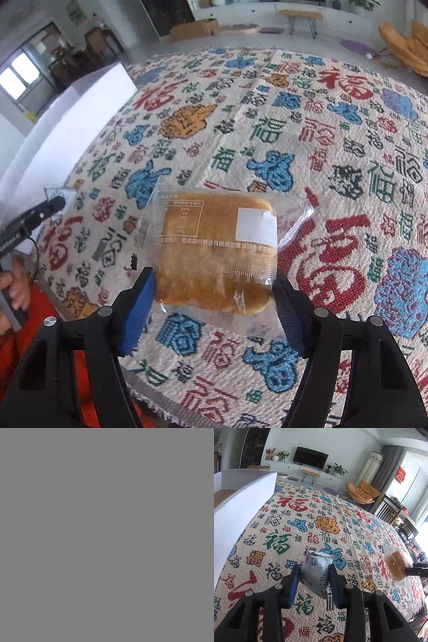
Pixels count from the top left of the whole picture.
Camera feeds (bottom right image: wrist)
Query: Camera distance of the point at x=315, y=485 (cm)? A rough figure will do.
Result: I'd say 240cm.
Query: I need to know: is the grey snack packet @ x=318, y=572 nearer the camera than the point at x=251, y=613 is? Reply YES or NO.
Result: NO
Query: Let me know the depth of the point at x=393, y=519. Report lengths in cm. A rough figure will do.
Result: About 169cm.
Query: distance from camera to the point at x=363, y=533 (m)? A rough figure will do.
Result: Somewhere near 0.41m.
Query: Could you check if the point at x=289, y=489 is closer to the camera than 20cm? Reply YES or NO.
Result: NO
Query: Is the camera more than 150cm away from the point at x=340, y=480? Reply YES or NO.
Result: YES
